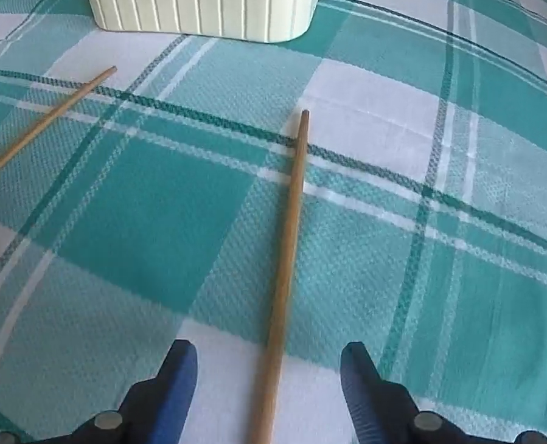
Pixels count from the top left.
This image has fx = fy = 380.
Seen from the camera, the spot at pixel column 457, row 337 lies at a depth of 5.4 inches.
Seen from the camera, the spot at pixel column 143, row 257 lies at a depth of 5.8 inches.
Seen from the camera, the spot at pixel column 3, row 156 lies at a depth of 6.7 inches.
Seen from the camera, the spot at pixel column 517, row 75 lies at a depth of 9.2 inches.
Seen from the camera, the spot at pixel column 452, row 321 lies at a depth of 5.6 inches.
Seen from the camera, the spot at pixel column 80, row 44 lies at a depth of 8.7 inches.
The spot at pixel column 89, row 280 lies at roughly 5.6 inches from the camera.
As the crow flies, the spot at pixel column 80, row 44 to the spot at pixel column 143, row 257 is 7.1 inches.
